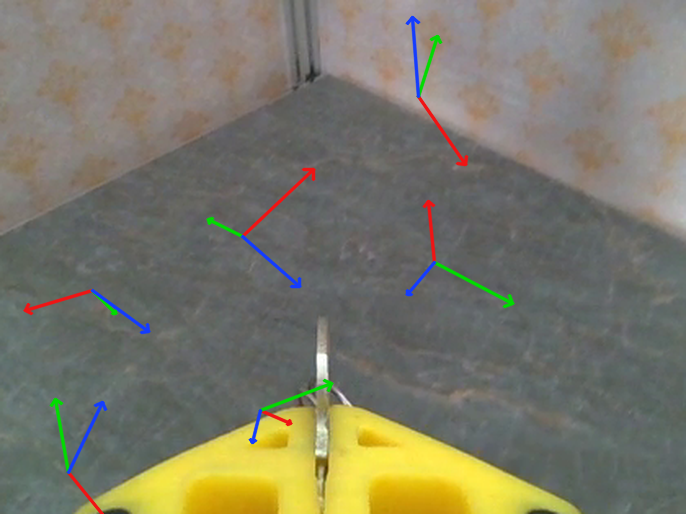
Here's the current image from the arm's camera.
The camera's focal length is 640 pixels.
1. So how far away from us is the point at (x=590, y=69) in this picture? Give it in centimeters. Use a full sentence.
The photo places the point at (x=590, y=69) at a depth of 59.9cm.
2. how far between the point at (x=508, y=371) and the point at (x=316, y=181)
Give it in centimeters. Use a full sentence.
The real-world distance between the point at (x=508, y=371) and the point at (x=316, y=181) is approximately 29.5cm.
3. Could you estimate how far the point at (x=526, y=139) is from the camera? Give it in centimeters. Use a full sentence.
From the lens, the point at (x=526, y=139) is about 69.6cm away.
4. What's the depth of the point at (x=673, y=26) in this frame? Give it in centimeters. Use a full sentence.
The camera is separated from the point at (x=673, y=26) by 52.4cm.
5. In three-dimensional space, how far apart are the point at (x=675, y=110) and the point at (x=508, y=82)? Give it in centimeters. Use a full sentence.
A string stretched from the point at (x=675, y=110) to the point at (x=508, y=82) would measure 17.4cm.
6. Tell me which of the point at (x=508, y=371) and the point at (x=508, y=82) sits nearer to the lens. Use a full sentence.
When the point at (x=508, y=371) and the point at (x=508, y=82) are compared by distance to the camera, the closer is the point at (x=508, y=371).
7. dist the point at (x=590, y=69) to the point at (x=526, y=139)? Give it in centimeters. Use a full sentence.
A straight line from the point at (x=590, y=69) to the point at (x=526, y=139) would be 11.4cm long.
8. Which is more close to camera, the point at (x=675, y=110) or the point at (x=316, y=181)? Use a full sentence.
In the depth comparison of the point at (x=675, y=110) and the point at (x=316, y=181), the closer one is the point at (x=675, y=110).
